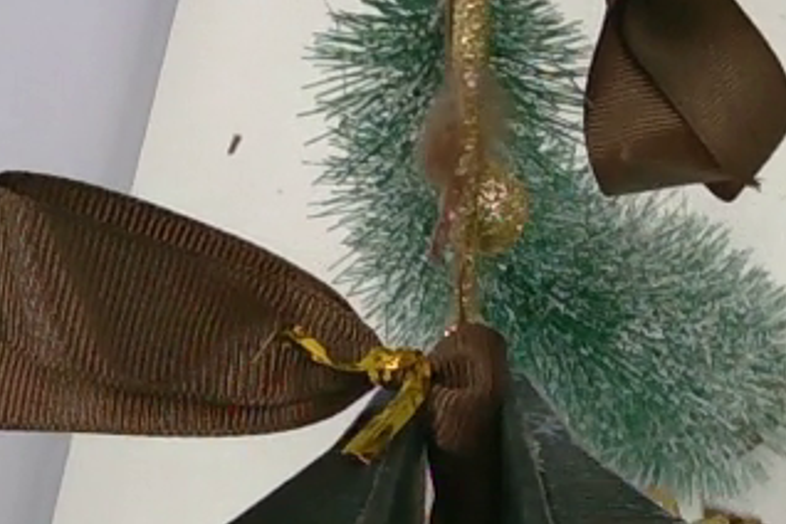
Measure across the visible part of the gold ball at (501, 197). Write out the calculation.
Actual span: about 1.2 cm
Edge pixels: (501, 166), (501, 253)
Span in pixels = 253 - 166 = 87 px
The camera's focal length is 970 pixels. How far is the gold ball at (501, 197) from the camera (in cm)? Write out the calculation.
Distance = focal length * actual span / span in pixels = 970 * 1.2 / 87 = 13.4 cm
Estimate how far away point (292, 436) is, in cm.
69.7
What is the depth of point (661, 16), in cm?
16.7
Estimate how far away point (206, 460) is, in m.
0.725
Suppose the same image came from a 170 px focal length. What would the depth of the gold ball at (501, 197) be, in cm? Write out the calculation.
Distance = focal length * actual span / span in pixels = 170 * 1.2 / 87 = 2.3 cm
